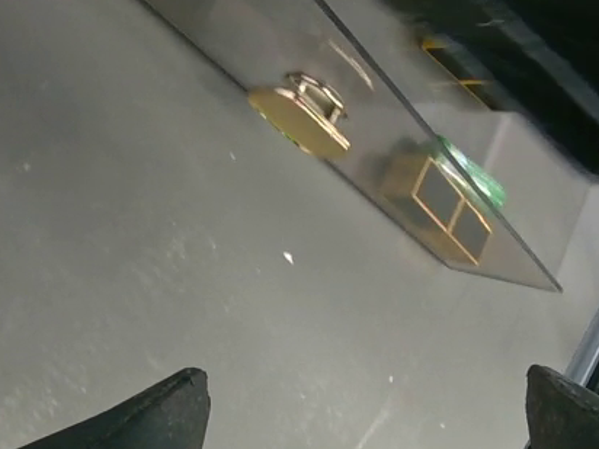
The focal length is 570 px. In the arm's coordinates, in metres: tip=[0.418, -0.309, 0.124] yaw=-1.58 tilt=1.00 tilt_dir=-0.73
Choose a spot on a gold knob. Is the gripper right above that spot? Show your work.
Gold knob: at (303, 111)
Where the gripper would land: (176, 322)
Error right in the picture ≈ 0.022 m
Error up in the picture ≈ 0.075 m
Picture right, in the arm's axes = (cos(yaw), sin(yaw)) = (cos(-1.58), sin(-1.58)) = (-0.009, -1.000)
Picture up, in the arm's axes = (-sin(yaw), cos(yaw)) = (1.000, -0.009)
Move = error right × picture right + error up × picture up = 0.022 × (-0.009, -1.000) + 0.075 × (1.000, -0.009) = (0.075, -0.023) m
Goal = tip + move = (0.418, -0.309) + (0.075, -0.023) = (0.493, -0.332) m
Distance to move = √(0.075² + (-0.023)²) = 0.078 m
Lined up (within 0.02 m)? 0.078 ≥ 0.02, so no
